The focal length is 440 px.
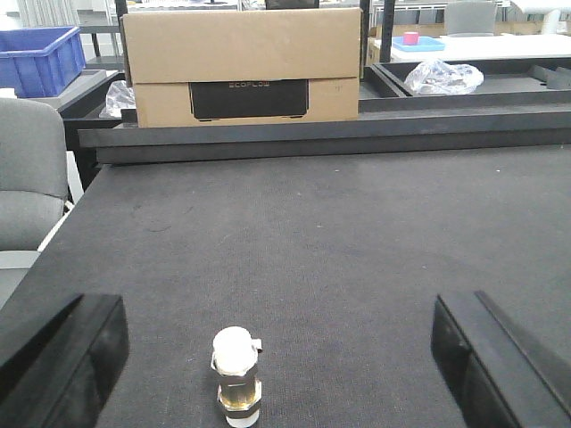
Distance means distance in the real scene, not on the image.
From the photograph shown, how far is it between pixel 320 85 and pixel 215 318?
0.545 meters

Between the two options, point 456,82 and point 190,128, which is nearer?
point 190,128

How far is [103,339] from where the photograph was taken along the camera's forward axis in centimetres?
9.3

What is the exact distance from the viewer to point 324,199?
779 millimetres

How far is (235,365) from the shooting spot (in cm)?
37.0

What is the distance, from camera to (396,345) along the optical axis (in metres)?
0.487

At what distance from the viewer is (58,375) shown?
0.260 feet

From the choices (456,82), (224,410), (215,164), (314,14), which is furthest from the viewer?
(456,82)

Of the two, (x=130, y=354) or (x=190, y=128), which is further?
(x=190, y=128)

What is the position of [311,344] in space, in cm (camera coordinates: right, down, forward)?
(3.9, 16.8, 49.1)

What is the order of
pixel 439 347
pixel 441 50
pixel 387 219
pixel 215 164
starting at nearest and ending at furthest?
pixel 439 347
pixel 387 219
pixel 215 164
pixel 441 50

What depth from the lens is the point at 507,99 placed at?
3.776 ft

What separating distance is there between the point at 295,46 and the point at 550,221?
53.7 cm

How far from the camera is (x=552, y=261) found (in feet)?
1.999

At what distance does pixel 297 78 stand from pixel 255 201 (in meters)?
0.276

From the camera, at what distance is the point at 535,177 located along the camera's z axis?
2.720 feet

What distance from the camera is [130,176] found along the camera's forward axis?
880mm

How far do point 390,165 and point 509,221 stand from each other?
0.847ft

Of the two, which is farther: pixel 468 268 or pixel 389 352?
pixel 468 268

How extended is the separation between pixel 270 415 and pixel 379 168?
0.573m

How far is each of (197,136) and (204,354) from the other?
511mm

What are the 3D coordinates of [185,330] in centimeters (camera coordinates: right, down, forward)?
(-10.6, 15.9, 51.3)

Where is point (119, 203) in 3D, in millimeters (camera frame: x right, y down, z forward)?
(-277, 17, 782)
